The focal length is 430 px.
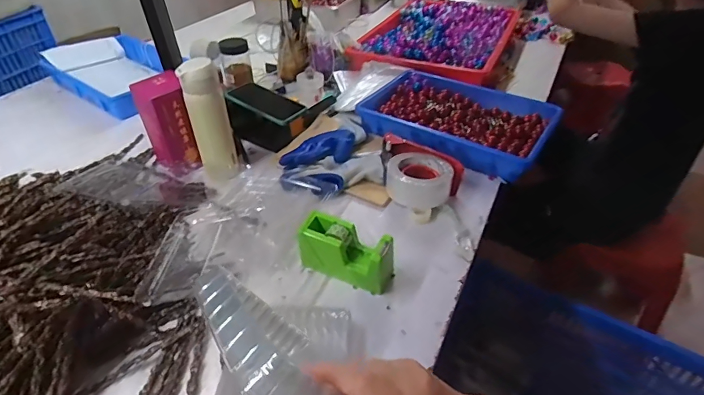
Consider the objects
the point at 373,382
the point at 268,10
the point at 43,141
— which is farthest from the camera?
the point at 268,10

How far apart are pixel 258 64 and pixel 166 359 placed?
0.888m

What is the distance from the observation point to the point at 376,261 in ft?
1.798

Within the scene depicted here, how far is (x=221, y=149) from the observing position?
0.754 m

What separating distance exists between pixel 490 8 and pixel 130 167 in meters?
1.059

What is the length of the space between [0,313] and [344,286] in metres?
0.388

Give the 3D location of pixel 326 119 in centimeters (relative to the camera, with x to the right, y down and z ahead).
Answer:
(-5.6, -17.0, 91.9)

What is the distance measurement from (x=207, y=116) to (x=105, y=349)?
0.380 m

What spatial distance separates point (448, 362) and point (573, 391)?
411mm

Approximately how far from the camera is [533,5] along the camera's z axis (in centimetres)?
149.4

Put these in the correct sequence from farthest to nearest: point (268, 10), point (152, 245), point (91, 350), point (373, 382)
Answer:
point (268, 10)
point (152, 245)
point (91, 350)
point (373, 382)

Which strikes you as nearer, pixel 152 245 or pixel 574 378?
pixel 152 245

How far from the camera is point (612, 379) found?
41.55 inches

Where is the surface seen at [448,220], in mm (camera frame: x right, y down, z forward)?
(159, 39, 702)

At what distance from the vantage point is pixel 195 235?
67.0 cm

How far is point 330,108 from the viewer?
0.972 meters

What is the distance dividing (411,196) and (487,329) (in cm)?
74.7

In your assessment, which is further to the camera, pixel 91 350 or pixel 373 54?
pixel 373 54

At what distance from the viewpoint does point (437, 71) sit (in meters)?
1.011

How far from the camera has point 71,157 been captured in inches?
37.65

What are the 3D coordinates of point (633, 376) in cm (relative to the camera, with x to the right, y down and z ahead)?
(66.8, 42.4, 100.9)

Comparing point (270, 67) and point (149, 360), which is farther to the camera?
point (270, 67)

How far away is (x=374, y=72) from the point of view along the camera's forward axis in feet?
3.439
